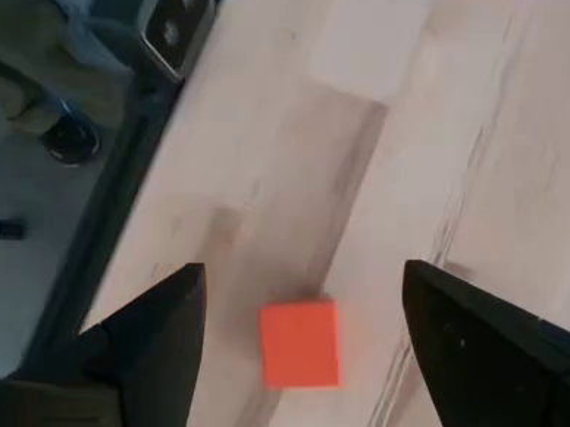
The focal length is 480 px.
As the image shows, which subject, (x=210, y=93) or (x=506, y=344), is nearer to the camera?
(x=506, y=344)

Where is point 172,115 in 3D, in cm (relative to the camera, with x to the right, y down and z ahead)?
(-5.4, -4.7, 22.4)

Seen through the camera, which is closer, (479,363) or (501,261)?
(479,363)

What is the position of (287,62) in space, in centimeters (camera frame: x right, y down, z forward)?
(0.1, -7.1, 22.2)

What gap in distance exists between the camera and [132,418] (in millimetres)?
64

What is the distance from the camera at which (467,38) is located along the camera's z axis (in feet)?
0.707

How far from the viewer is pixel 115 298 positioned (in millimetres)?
216

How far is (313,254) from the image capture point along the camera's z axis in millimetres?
210

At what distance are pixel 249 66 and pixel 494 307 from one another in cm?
17.2

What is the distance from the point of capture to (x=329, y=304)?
18.0 cm

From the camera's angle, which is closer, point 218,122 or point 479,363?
point 479,363

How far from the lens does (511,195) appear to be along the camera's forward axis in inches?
8.11

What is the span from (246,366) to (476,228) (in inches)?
4.52

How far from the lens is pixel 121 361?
6.3cm

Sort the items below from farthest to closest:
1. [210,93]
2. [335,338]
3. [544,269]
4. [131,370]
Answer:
[210,93] > [544,269] > [335,338] > [131,370]

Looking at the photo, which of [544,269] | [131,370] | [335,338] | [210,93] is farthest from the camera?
[210,93]

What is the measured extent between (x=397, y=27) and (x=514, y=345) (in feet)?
0.604

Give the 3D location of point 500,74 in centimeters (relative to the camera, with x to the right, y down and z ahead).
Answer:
(9.5, -6.2, 21.2)

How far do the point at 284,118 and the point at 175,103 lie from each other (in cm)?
5.3

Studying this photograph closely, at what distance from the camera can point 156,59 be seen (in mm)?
191

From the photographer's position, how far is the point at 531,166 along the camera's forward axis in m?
0.207

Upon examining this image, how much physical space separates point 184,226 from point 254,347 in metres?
0.062

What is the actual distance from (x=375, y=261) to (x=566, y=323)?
0.080m
